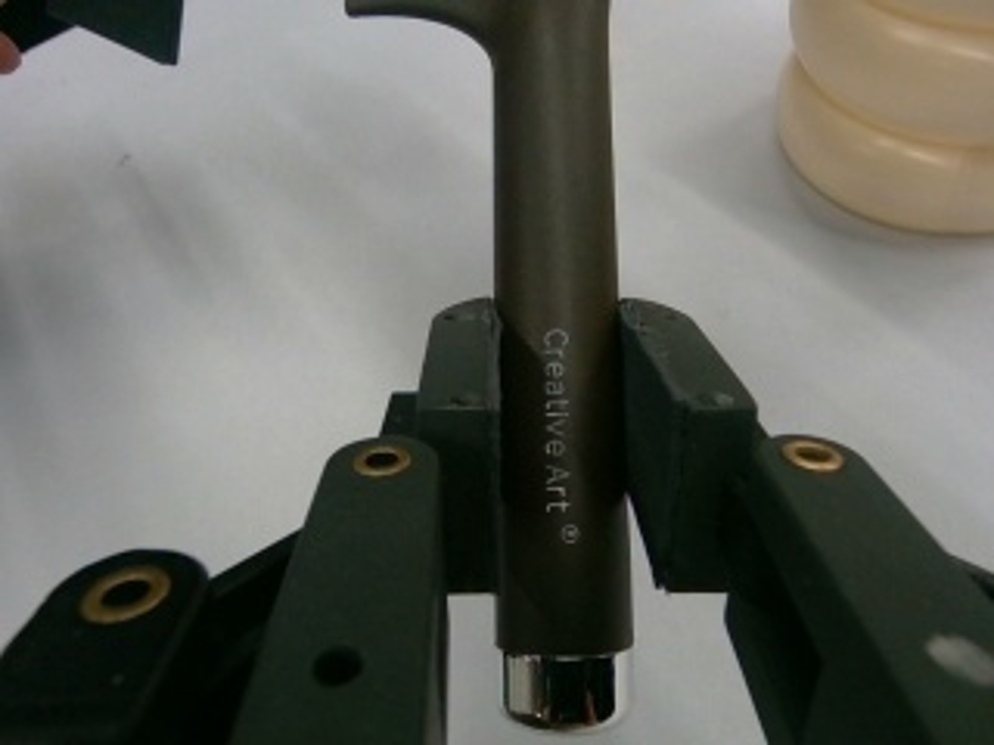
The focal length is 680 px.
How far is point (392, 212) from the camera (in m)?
0.26
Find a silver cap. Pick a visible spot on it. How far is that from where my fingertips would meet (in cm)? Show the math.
Where the fingertips would meet: at (561, 411), depth: about 11.2 cm
Silver cap: at (566, 690), depth: about 8.1 cm
Forward = object depth - fingertip depth = 8.1 - 11.2 = -3.1 cm
Right of the fingertips: about -0.2 cm
Down from the fingertips: about 3.2 cm
Distance = sqrt(forward^2 + right^2 + down^2) = sqrt((-3.1)^2 + (-0.2)^2 + 3.2^2) = 4.5 cm
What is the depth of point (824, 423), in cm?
18.0
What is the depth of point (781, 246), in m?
0.21
